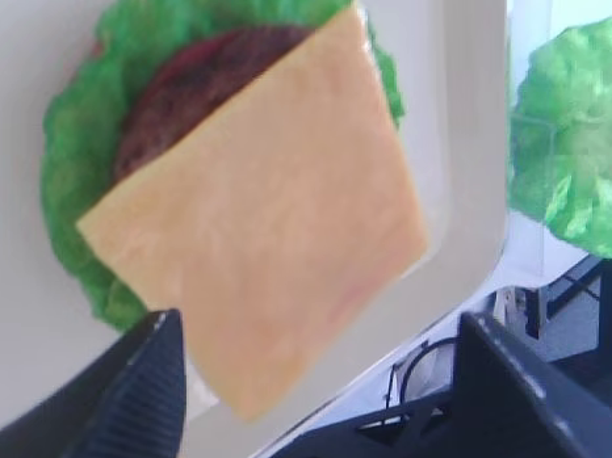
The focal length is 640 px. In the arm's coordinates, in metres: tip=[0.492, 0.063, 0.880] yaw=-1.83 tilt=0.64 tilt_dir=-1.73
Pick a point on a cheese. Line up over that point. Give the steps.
Cheese: at (269, 211)
Spot straight below the gripper: (202, 256)
Offset right in the image: about 0.020 m
Offset up in the image: about 0.007 m
Image right, in the arm's axes = (cos(yaw), sin(yaw)) = (cos(-1.83), sin(-1.83)) = (-0.256, -0.967)
Image up, in the arm's axes = (-sin(yaw), cos(yaw)) = (0.967, -0.256)
Move = offset right * image right + offset up * image up = 0.020 * (-0.256, -0.967) + 0.007 * (0.967, -0.256) = (0.002, -0.021) m
New position = tip + move = (0.492, 0.063) + (0.002, -0.021) = (0.494, 0.042) m
Distance to move = sqrt(0.002^2 + (-0.021)^2) = 0.021 m
Lined up already (within 0.02 m)? 0.021 >= 0.02, so no
